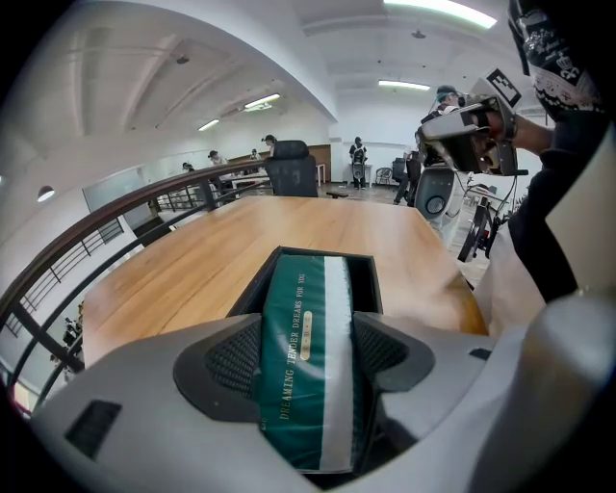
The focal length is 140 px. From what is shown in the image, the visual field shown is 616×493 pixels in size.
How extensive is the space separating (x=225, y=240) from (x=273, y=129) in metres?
5.72

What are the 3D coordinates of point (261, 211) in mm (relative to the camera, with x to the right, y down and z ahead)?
(-199, -141, 606)

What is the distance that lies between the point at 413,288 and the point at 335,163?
16.999 ft

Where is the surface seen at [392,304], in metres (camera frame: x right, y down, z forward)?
(0.135, 0.097, 0.201)

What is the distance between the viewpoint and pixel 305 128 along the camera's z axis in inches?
164.85

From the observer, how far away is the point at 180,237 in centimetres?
43.9

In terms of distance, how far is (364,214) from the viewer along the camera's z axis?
53.0 centimetres

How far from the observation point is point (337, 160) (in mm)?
4414

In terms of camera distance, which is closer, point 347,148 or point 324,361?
point 324,361

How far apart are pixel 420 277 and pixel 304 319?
0.27 metres

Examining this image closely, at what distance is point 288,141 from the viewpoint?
1.15 m

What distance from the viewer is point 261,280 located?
0.14m

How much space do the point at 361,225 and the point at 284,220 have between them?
0.26m

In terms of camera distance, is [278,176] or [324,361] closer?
[324,361]

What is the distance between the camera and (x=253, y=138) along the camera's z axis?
4.55m

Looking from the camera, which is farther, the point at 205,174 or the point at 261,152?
the point at 261,152

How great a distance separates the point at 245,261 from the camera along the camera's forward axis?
1.022ft

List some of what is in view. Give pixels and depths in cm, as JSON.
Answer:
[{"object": "black open container", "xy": [358, 272], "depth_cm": 17.2}, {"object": "dark green packet", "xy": [302, 351], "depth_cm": 7.4}]
